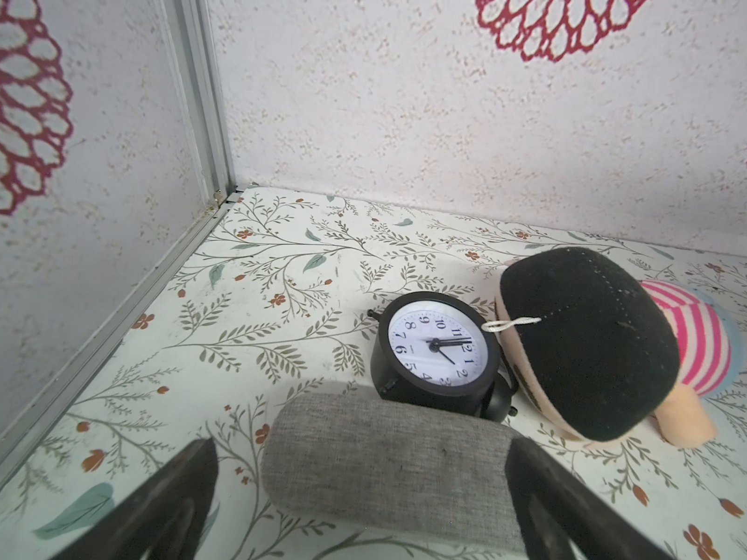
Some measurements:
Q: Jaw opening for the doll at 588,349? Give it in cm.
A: 10cm
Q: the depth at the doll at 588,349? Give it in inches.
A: 7in
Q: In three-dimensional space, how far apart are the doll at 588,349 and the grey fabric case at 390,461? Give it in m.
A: 0.13m
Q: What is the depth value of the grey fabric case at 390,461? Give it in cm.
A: 17cm
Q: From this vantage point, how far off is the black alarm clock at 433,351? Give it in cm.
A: 22cm
